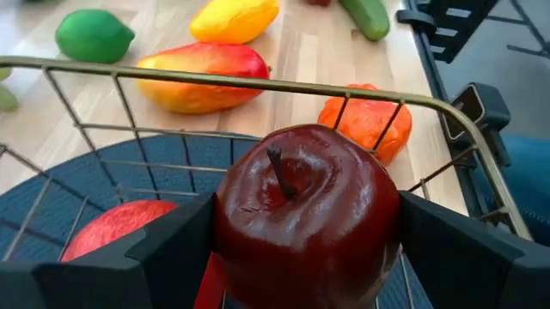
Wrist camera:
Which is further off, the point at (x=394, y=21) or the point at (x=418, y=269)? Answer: The point at (x=394, y=21).
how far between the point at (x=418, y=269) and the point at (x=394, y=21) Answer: Around 418 mm.
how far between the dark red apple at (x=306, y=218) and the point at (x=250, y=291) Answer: Around 30 mm.
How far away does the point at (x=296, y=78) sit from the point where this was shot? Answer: Around 313 mm.
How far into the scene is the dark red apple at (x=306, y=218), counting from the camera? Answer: Around 81 mm.
